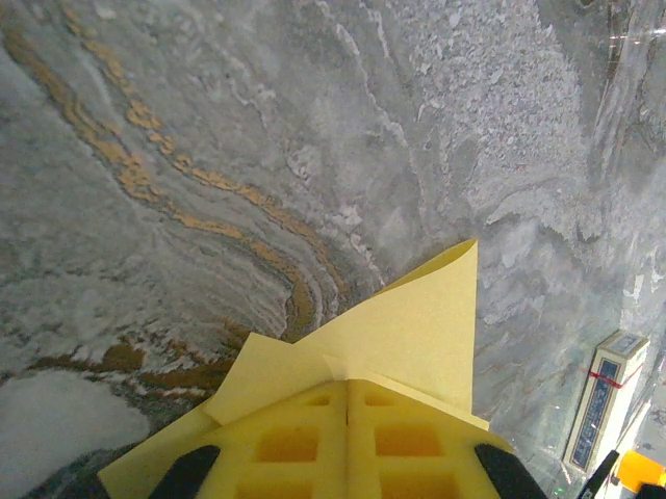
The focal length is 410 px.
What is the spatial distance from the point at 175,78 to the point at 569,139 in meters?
0.140

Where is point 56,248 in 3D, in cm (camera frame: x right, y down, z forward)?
(-3.4, 0.0, 4.9)

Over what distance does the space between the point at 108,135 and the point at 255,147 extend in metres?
0.021

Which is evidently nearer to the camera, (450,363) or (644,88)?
(450,363)

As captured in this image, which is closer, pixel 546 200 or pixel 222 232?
pixel 222 232

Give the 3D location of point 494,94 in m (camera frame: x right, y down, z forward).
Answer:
(0.040, -0.040, 0.105)

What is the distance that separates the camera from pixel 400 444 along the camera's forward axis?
71 mm

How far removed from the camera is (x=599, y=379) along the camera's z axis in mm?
261

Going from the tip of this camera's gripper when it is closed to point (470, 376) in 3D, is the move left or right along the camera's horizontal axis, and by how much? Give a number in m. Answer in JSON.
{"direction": "right", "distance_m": 0.043}

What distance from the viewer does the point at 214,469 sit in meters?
0.057

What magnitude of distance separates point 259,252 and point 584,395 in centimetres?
28.3

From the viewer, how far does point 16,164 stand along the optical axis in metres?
0.044

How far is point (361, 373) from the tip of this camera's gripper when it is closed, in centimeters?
0.8

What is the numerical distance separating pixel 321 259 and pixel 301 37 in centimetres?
3.8

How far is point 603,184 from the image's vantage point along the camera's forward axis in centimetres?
18.4

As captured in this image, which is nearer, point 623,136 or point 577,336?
point 623,136

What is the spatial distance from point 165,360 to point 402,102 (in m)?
0.064

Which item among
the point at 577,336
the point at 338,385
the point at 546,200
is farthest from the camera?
the point at 577,336

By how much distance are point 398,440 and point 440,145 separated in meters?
0.064

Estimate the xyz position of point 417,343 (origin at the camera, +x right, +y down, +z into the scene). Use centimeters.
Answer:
(2.1, 2.5, 10.8)

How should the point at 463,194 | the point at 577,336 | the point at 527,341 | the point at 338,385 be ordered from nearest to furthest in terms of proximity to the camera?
the point at 338,385 < the point at 463,194 < the point at 527,341 < the point at 577,336

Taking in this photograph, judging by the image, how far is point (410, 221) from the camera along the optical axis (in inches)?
3.72

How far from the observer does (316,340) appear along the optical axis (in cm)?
8.3

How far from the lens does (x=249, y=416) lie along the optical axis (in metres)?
0.073

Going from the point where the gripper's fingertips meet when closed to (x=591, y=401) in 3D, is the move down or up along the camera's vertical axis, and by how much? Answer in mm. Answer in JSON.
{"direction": "down", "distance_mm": 64}

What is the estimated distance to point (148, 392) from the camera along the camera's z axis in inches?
2.43

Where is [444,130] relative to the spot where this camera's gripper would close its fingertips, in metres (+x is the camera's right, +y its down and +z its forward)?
(0.023, -0.063, 0.001)
